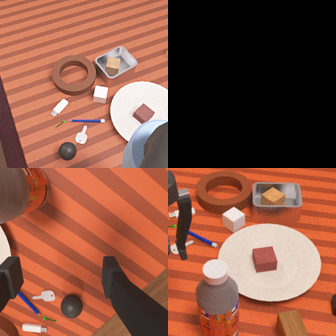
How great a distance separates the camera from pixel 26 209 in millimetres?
130

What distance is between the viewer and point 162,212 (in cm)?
21.0

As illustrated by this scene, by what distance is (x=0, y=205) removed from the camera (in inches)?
3.70

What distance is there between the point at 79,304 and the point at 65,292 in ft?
0.129

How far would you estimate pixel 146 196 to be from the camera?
0.201 m

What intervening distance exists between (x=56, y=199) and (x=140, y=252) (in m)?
0.153

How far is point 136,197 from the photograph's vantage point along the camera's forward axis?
201mm

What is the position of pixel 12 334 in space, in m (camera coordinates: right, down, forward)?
(-0.147, 0.170, 0.291)

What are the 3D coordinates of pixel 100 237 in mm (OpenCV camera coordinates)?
(25, -23, 224)

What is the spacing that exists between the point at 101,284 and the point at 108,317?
8.3 cm

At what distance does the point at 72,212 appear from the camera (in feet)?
0.685

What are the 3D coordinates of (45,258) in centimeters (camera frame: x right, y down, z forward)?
(-6.4, 1.0, 23.9)

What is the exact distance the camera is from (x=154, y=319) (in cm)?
5.3

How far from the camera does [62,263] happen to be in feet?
0.798

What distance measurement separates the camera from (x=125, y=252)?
235mm

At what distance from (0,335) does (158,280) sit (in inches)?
19.71
